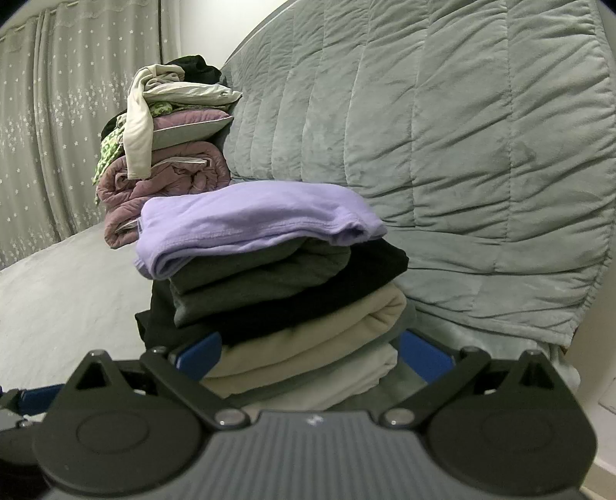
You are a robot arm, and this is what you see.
Input: Is pixel [339, 383] nearer than 50 centimeters to the camera or not? Reply YES or NO.
Output: YES.
Input: ok so pixel [360, 53] and the cream garments at [308, 345], which one is further away from the camera in this shot
Answer in a sentence.
Output: Pixel [360, 53], it's more distant.
Input: Measure the cream garments at [308, 345] to pixel [360, 53], straight line. Tell me briefly.
Output: Estimated: 50.3 centimeters.
Input: What's the range from the camera to the quilted grey backrest at [462, 153]? Tell me briefly.
Output: 30.1 centimeters from the camera.
Input: Which is at a greater distance from the camera, pixel [229, 238] or pixel [436, 188]? Answer in a sentence.
Output: Pixel [436, 188] is the more distant one.
Input: Depth check: is pixel [449, 81] in front of pixel [331, 209] from the camera's point of view? Reply YES or NO.
Output: NO.
